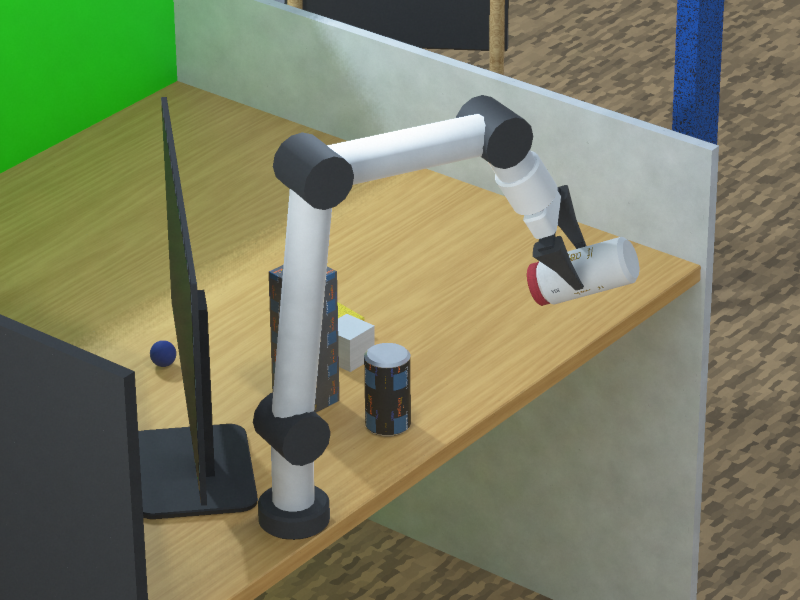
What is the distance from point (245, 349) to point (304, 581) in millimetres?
897

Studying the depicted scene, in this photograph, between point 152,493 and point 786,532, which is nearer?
point 152,493

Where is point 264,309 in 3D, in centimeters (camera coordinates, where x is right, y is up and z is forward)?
(-20.8, -1.5, 474.9)

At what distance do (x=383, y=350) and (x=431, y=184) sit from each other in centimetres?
75.2

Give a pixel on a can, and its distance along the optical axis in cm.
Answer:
(387, 389), 438.6 cm

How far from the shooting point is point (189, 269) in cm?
392.1

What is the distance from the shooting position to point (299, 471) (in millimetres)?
4172

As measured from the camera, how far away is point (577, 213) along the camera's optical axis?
4.979 m

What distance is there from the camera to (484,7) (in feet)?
18.887

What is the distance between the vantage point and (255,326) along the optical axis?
4704 mm

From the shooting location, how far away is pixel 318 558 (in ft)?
18.030

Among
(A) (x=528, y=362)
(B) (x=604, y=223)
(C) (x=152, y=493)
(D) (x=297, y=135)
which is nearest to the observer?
(D) (x=297, y=135)

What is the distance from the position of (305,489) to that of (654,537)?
112.9 cm

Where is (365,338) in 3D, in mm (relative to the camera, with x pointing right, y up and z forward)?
(-51, -57, 4587)

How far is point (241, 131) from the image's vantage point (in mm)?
5276

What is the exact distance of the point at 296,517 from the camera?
4.189 meters

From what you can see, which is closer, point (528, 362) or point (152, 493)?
point (152, 493)

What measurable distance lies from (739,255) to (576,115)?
5.316 feet

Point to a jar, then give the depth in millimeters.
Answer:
(590, 270), 4294 millimeters
